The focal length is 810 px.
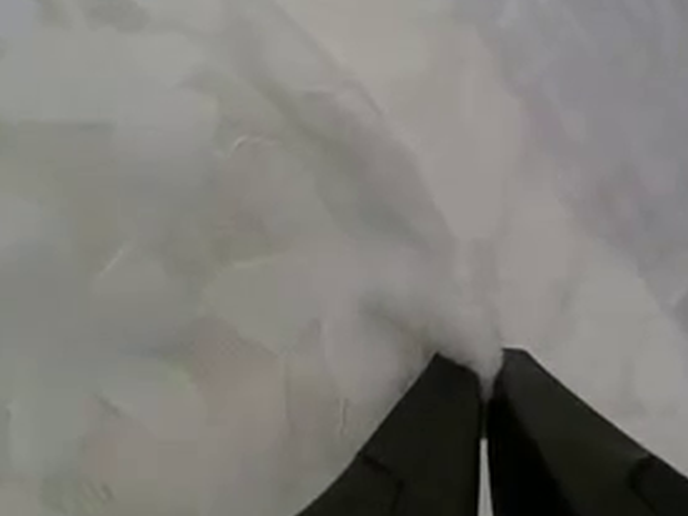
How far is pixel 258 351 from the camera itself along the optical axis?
0.407 feet

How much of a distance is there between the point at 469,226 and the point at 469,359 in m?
0.036

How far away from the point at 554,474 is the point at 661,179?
95 mm

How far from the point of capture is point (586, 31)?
0.149m

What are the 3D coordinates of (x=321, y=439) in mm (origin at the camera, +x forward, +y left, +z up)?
(122, 3, -27)

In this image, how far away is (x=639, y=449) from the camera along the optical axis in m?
0.076

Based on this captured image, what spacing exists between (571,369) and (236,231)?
0.059 meters

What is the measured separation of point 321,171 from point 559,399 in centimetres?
5.6

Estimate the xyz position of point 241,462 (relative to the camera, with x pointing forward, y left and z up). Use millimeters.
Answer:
(122, 15, -30)

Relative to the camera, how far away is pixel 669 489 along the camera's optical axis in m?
0.066

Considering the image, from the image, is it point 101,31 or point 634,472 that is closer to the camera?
point 634,472

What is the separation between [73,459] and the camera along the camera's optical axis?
0.121 m

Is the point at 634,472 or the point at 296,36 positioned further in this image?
the point at 296,36

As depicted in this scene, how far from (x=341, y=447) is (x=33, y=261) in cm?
5.3

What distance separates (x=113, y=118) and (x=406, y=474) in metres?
0.078

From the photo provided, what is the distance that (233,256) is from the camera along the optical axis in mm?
125

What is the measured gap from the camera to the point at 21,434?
0.397 feet

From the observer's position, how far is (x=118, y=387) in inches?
4.85

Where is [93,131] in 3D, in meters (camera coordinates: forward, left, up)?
(0.124, 0.037, 0.019)

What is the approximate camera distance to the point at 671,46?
151 mm
